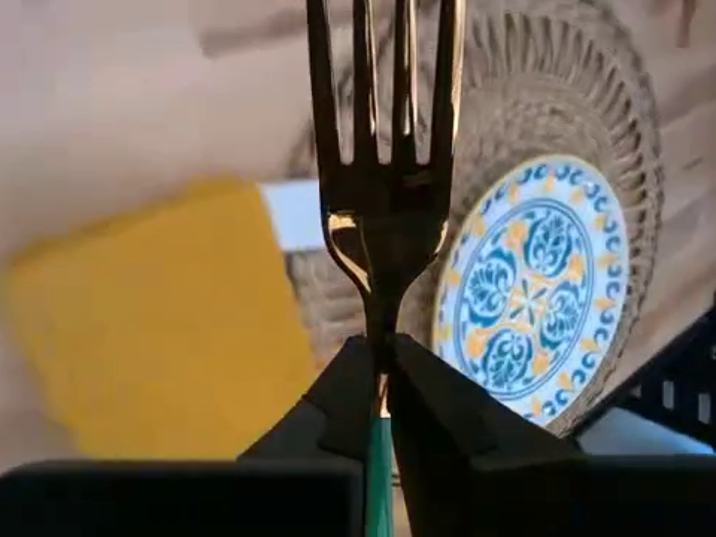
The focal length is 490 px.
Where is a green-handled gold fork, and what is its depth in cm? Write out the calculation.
Position in the image: (385, 200)
Endpoints: (321, 194), (449, 194)
Apparent size = 449 - 321 = 128 px
True size: about 2.7 cm
Distance = focal length * true size / apparent size = 490 * 2.7 / 128 = 10.3 cm
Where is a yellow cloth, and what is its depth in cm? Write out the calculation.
Position in the image: (149, 303)
Endpoints: (43, 388), (292, 292)
Apparent size = sqrt((292 - 43)^2 + (388 - 292)^2) = 267 px
True size: about 12.3 cm
Distance = focal length * true size / apparent size = 490 * 12.3 / 267 = 22.6 cm
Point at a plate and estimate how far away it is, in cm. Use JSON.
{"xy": [534, 276], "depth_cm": 34.8}
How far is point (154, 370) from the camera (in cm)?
23.1
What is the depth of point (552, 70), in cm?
32.7
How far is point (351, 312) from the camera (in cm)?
28.4
